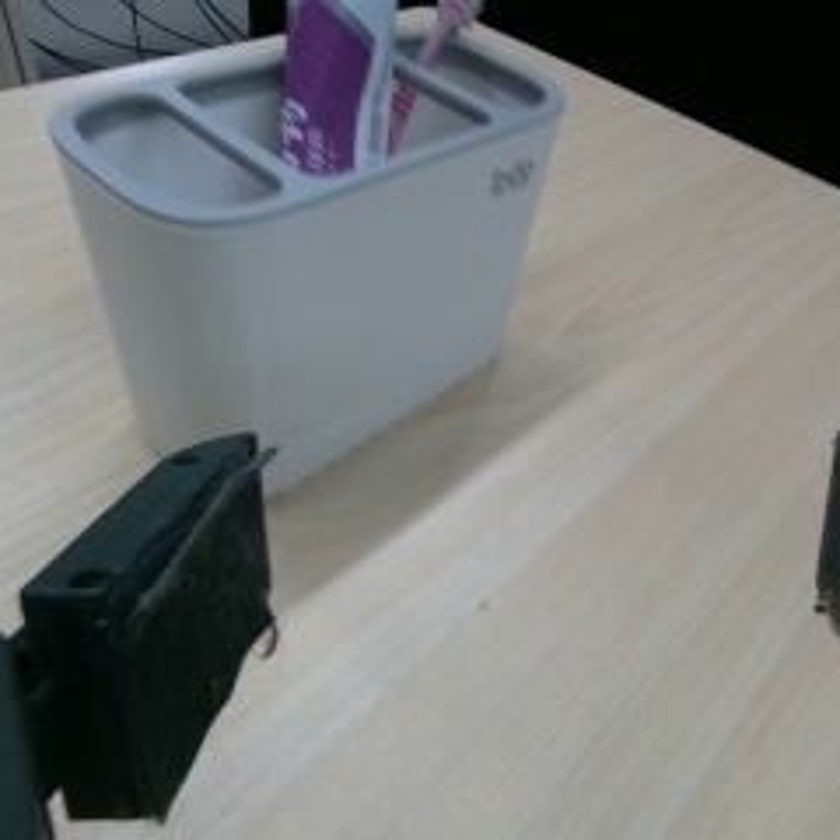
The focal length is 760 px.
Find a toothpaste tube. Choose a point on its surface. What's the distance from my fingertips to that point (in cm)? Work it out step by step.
Where the fingertips would meet: at (551, 470), depth ≈ 11.4 cm
Toothpaste tube: at (358, 47), depth ≈ 23.1 cm
Forward = object depth - fingertip depth = 23.1 - 11.4 = 11.7 cm
Right of the fingertips ≈ -4.9 cm
Down from the fingertips ≈ -12.2 cm
Distance = √(forward² + right² + down²) = √(11.7² + (-4.9)² + (-12.2)²) = 17.6 cm
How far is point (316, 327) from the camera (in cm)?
21.4
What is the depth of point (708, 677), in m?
0.237
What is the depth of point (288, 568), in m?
0.240
